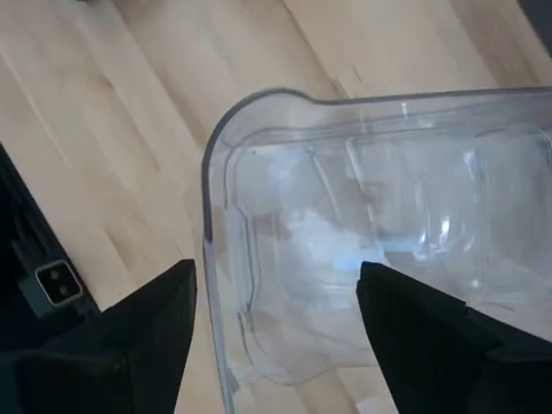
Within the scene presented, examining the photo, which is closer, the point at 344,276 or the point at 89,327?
the point at 89,327

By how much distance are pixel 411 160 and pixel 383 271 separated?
10.70 inches

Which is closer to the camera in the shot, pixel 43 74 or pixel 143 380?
pixel 143 380

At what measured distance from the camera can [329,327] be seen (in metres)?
0.370

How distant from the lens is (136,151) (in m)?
0.377

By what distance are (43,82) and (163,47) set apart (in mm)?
143

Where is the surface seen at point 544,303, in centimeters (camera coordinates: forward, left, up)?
(34.5, -23.8, -8.5)

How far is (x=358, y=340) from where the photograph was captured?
368mm

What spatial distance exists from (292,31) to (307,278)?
23.4 cm

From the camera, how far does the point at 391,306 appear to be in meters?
0.088

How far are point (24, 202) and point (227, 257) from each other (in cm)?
24.3

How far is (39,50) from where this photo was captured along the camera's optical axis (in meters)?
0.379

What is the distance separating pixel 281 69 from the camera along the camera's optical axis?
1.150ft

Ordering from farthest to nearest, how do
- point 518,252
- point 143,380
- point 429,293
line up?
1. point 518,252
2. point 429,293
3. point 143,380

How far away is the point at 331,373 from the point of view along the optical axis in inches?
14.74

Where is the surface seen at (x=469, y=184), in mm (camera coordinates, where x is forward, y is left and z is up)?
(342, -171, 20)

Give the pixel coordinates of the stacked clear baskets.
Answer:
(388, 231)

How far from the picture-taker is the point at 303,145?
1.170 ft
